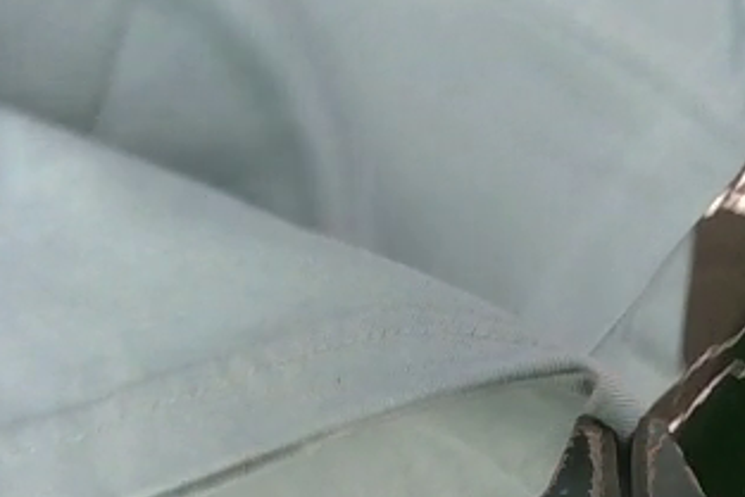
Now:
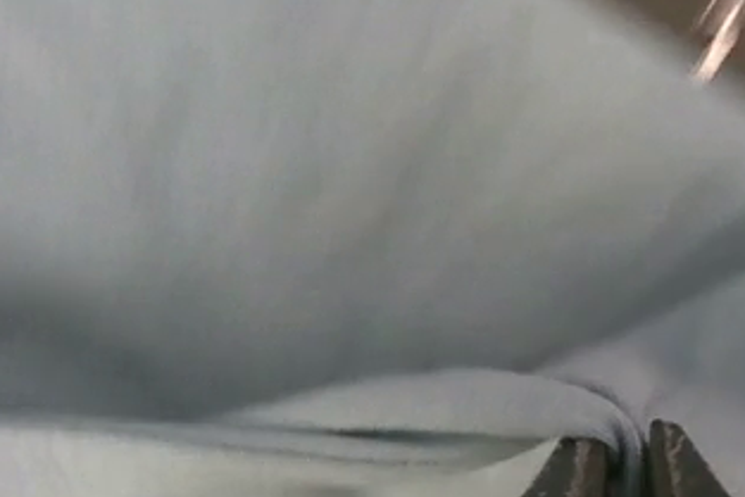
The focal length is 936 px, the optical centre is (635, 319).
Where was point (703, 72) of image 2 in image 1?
out of view
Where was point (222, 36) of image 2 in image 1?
out of view
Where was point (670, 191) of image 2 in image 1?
out of view
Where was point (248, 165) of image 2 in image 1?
out of view
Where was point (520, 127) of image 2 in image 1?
out of view
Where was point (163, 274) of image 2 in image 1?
out of view
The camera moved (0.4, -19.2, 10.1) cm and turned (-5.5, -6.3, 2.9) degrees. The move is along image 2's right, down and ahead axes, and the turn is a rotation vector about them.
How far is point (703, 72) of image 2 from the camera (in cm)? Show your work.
In image 1: out of view, so can't triangulate
Depth ≈ 22.1 cm
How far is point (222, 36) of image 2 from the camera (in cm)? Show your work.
In image 1: out of view, so can't triangulate
Depth ≈ 15.9 cm
